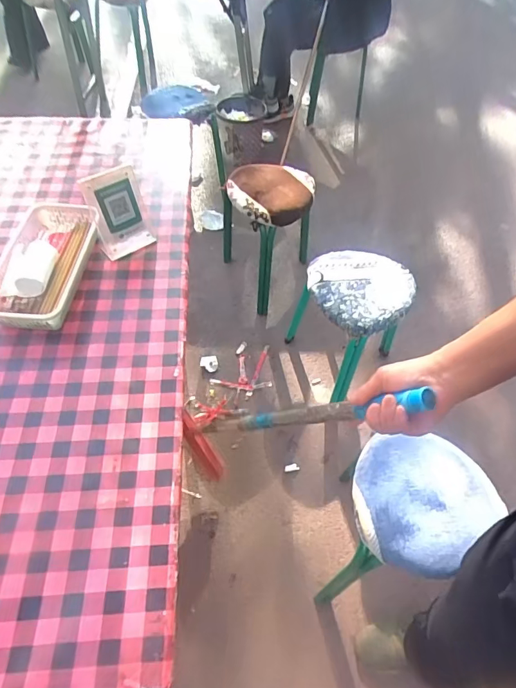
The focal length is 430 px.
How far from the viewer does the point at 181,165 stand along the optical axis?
3.342 ft

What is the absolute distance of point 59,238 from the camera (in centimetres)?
81.8

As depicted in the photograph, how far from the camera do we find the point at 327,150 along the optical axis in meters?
2.344

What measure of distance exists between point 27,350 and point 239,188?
0.931 metres

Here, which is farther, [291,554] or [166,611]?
[291,554]

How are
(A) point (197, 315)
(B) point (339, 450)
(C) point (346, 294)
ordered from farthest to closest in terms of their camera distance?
1. (A) point (197, 315)
2. (B) point (339, 450)
3. (C) point (346, 294)

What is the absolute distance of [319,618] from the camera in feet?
3.611

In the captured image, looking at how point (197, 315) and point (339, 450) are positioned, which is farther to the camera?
point (197, 315)

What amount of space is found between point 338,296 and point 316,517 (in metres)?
0.635

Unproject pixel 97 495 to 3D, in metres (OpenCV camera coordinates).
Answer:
(-0.219, 0.207, 0.592)

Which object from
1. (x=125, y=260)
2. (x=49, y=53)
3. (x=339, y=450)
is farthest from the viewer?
(x=49, y=53)

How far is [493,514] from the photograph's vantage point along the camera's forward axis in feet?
2.793

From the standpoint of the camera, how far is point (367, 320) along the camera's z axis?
3.719 ft

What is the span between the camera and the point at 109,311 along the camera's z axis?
77.0 cm

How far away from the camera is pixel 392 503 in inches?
33.47

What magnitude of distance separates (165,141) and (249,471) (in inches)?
37.31

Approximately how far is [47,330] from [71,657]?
0.471 m

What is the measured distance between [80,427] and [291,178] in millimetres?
1132

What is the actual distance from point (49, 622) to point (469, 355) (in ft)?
1.893

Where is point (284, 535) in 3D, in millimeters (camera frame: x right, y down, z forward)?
(73, 539, 1221)

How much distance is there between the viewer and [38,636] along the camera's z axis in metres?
0.503

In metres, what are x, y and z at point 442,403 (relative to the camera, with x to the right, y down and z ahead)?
(0.216, 0.070, 0.509)

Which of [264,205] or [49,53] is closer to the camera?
[264,205]
